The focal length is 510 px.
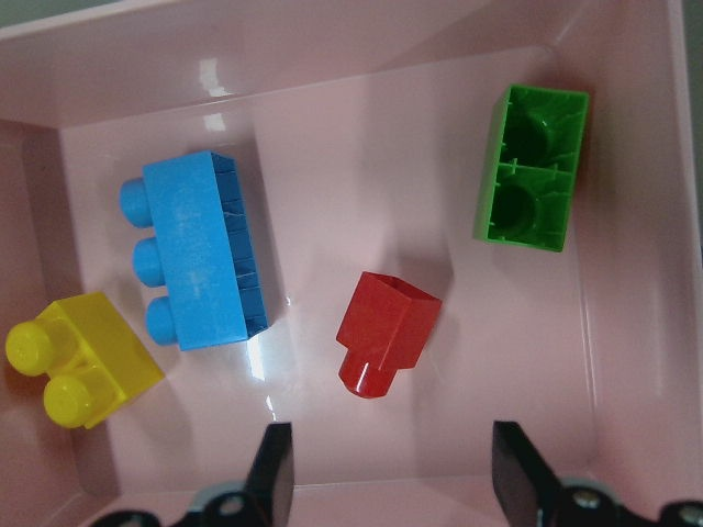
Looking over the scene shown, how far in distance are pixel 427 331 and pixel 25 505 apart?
0.23 meters

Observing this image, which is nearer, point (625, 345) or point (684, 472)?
point (684, 472)

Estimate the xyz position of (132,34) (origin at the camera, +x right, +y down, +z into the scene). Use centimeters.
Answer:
(-8.4, -8.7, 19.3)

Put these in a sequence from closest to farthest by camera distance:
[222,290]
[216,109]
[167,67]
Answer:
[167,67] < [222,290] < [216,109]

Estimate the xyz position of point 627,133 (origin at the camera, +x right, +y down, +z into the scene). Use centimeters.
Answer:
(10.4, -4.9, 19.3)

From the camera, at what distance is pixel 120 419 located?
30.4 centimetres

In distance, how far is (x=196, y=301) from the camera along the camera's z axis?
25.4cm

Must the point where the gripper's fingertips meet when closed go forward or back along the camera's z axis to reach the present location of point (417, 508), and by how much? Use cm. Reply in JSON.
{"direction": "forward", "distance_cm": 9.9}

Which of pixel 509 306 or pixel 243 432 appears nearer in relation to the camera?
pixel 509 306

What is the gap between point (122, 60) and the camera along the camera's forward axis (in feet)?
0.70

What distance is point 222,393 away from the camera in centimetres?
29.4

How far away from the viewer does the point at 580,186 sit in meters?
0.25

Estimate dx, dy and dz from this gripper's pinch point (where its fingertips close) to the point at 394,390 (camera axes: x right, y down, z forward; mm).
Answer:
(11, 12, 120)

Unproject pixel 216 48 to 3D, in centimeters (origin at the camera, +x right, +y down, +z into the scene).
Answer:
(-5.8, -9.1, 21.5)

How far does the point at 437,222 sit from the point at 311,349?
98 millimetres

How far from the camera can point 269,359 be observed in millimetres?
288

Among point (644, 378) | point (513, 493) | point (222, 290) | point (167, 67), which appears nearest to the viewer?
point (513, 493)

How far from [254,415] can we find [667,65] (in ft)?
0.83

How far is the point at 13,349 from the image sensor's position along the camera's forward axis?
0.24 metres

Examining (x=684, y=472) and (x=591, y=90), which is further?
(x=591, y=90)

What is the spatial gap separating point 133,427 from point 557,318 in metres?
0.25

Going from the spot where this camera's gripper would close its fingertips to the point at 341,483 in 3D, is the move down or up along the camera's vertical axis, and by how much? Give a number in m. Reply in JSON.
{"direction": "down", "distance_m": 0.067}

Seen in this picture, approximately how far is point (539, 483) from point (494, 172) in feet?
0.41

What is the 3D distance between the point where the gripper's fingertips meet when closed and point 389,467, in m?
0.14

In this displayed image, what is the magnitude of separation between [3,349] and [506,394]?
0.887 ft

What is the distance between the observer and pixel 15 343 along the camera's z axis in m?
0.24

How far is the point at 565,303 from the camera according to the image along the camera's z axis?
26.4 cm
